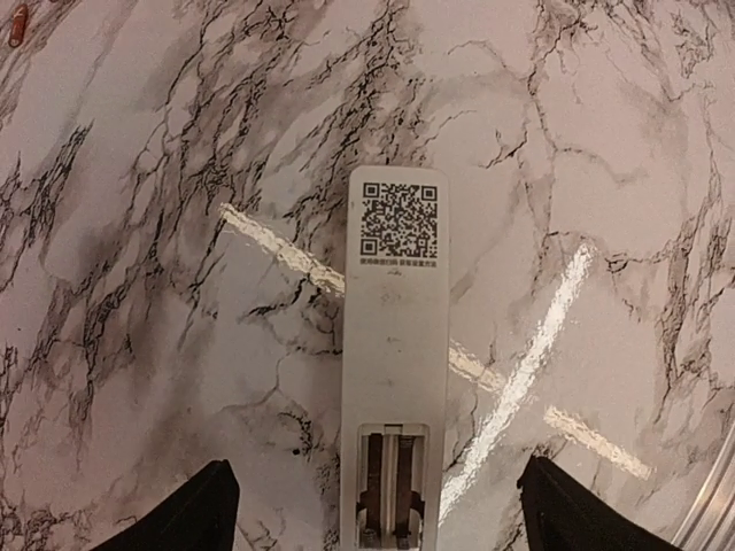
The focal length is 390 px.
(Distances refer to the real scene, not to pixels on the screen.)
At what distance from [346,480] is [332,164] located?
120 millimetres

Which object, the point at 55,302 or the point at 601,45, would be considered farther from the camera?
the point at 601,45

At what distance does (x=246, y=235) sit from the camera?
14.7 centimetres

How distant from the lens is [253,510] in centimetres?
13.7

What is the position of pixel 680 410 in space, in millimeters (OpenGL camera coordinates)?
(154, -64, -146)

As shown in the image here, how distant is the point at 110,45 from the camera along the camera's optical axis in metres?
0.155

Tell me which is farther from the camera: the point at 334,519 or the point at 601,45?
the point at 601,45

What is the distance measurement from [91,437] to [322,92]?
0.189 meters

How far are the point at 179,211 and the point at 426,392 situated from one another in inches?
4.77

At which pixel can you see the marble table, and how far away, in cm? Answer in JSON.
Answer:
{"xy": [161, 230], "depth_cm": 14.6}

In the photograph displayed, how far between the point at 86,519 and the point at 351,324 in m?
0.173

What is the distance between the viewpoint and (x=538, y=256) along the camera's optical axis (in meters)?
0.150

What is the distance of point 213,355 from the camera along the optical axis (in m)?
0.143

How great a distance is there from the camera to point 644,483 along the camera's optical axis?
0.466 feet

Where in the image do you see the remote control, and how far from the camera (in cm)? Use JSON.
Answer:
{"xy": [396, 344], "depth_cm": 12.5}

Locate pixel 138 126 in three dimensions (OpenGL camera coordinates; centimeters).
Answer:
(-11.2, 7.4, -15.0)

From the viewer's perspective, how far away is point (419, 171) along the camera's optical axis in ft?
0.425

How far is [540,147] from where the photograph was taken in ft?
0.507
